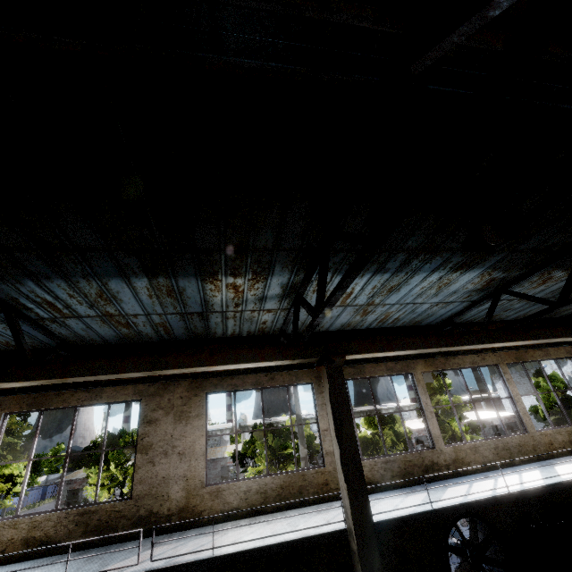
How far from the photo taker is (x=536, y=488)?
7629 mm

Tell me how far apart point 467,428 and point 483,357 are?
19.5m

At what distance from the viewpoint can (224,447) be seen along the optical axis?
1249 inches

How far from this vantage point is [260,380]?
10.1 metres

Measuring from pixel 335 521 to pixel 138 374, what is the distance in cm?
601

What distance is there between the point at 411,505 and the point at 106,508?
8183 millimetres

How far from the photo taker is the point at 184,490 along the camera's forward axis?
326 inches

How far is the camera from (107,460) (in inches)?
769

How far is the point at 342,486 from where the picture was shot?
660cm

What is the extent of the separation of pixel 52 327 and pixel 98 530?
5.57m

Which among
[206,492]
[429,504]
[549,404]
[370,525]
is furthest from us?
[549,404]

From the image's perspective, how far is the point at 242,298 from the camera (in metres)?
7.92

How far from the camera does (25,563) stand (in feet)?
22.8

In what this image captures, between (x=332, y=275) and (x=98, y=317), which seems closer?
(x=332, y=275)

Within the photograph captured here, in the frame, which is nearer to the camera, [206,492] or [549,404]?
[206,492]

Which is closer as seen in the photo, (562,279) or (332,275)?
(332,275)

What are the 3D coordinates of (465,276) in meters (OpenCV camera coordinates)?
(5.31, -0.28, 8.47)

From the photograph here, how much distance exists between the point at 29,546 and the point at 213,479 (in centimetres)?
2183

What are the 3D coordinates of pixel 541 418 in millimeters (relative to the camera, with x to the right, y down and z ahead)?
(27839, 14480, 31203)

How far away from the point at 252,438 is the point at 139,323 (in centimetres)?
1955

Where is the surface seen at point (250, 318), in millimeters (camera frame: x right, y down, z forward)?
(-1148, 1060, 9297)

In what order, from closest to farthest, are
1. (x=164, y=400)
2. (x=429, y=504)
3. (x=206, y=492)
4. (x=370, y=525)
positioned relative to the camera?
(x=370, y=525) → (x=429, y=504) → (x=206, y=492) → (x=164, y=400)

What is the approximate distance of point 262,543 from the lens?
6223 mm
